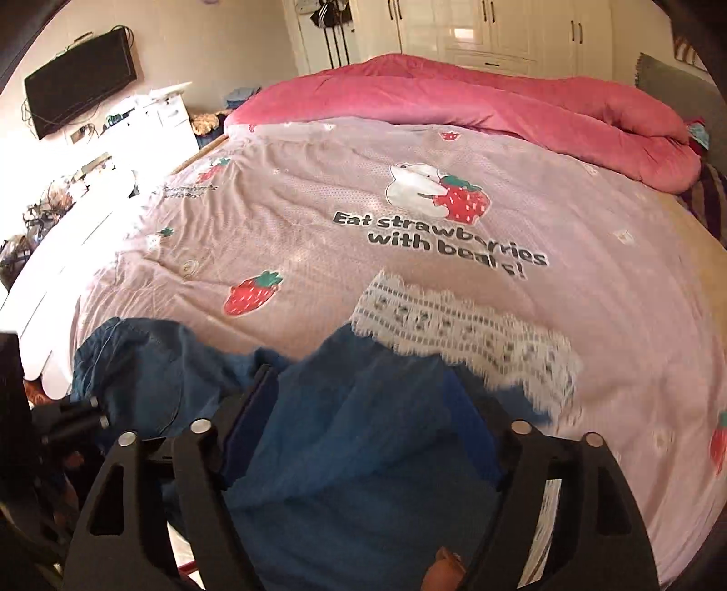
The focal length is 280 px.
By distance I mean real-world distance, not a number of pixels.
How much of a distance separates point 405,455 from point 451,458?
0.099 feet

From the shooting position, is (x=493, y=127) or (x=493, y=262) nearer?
(x=493, y=262)

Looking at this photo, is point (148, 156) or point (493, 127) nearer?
point (493, 127)

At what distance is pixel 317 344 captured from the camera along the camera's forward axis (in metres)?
0.236

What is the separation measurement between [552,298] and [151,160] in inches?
71.86

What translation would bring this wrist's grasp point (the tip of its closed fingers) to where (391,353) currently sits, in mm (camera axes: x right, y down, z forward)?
(22, 2, 70)

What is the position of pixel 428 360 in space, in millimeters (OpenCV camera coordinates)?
(46, 42, 183)

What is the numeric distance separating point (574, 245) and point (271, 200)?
0.434 metres

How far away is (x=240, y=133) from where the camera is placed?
0.734m

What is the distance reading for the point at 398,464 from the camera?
6.01 inches

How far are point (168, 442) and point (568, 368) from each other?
25.4 cm

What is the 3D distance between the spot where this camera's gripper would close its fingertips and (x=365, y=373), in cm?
5.1

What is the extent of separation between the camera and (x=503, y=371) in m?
0.187

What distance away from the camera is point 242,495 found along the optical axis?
0.483 ft

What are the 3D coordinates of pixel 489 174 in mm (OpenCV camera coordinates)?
(196, -192, 363)

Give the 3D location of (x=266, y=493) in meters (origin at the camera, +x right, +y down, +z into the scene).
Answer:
(-0.064, 0.132, 0.149)

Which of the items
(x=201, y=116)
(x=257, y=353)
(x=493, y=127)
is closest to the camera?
(x=257, y=353)

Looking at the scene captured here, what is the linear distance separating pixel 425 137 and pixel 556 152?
0.274m

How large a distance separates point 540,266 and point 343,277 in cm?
20.9

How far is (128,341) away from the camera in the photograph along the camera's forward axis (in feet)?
0.685

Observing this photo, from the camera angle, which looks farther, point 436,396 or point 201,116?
point 201,116

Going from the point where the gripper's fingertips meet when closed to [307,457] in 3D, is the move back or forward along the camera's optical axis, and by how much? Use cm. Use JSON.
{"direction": "forward", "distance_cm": 2.1}

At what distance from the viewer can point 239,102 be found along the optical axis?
1.729m

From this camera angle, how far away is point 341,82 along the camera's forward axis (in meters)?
0.629

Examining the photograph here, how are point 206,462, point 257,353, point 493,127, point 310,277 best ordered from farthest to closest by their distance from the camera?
1. point 493,127
2. point 310,277
3. point 257,353
4. point 206,462

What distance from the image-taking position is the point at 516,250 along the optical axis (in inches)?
10.56

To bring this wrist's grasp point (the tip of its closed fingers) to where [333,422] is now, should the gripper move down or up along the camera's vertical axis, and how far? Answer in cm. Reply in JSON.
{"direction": "down", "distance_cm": 4.0}
